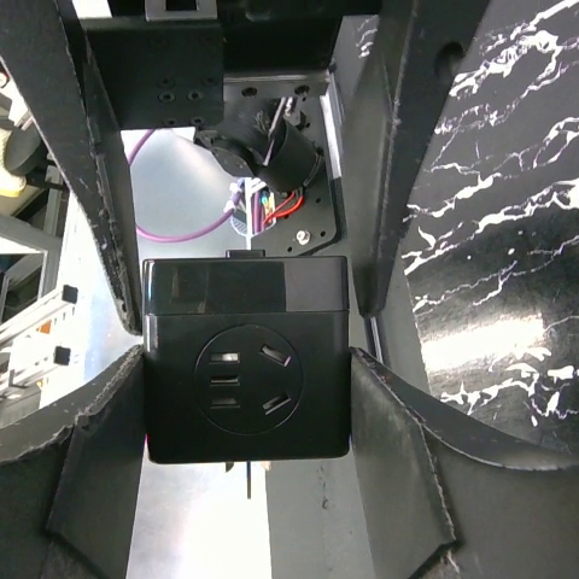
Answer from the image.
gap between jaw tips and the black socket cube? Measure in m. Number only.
0.018
